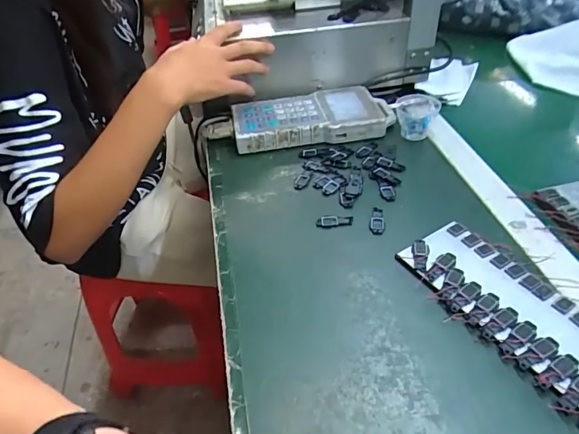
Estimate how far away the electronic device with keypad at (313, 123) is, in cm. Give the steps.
Opposite edges: (233, 130), (392, 110)
Physical size ≈ 22.6 cm
Size in pixels = √((392 − 233)² + (130 − 110)²) = 160 px
Focal length ≈ 440 px
Distance from the camera = focal length × physical size / size in pixels = 440 × 22.6 / 160 = 62.1 cm
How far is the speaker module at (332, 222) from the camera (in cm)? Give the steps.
Opposite edges: (316, 221), (353, 220)
Physical size ≈ 4.0 cm
Size in pixels = √((353 − 316)² + (221 − 220)²) = 37 px
Distance from the camera = focal length × physical size / size in pixels = 440 × 4.0 / 37 = 47.6 cm
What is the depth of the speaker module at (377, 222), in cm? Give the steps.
Opposite edges: (376, 207), (376, 234)
Physical size ≈ 3.0 cm
Size in pixels = 234 − 207 = 27 px
Distance from the camera = focal length × physical size / size in pixels = 440 × 3.0 / 27 = 48.9 cm
